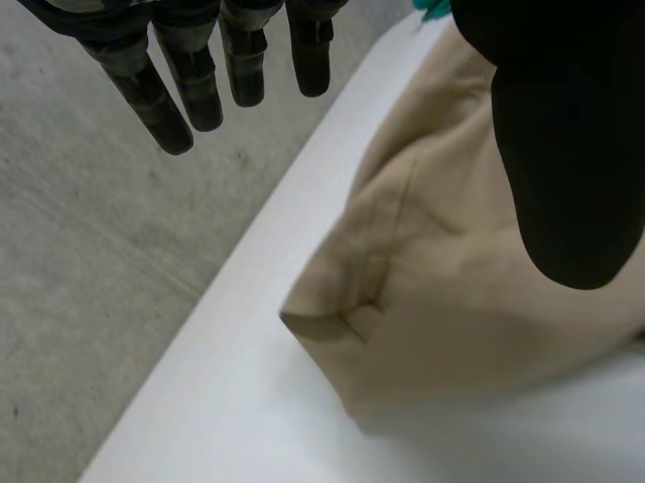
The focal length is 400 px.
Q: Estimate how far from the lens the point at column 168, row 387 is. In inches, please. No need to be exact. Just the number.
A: 18
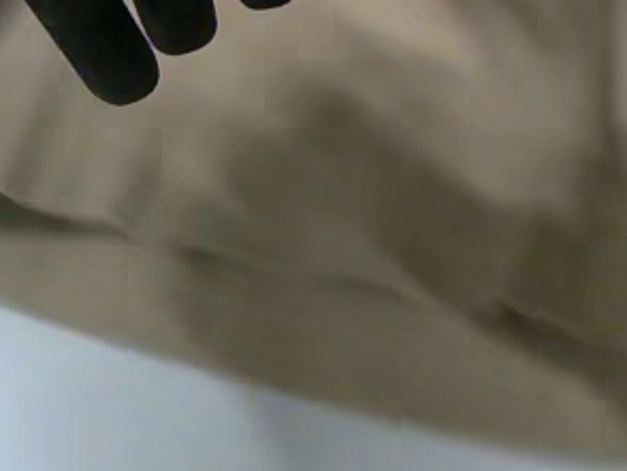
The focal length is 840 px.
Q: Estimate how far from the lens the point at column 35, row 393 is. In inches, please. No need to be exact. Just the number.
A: 9
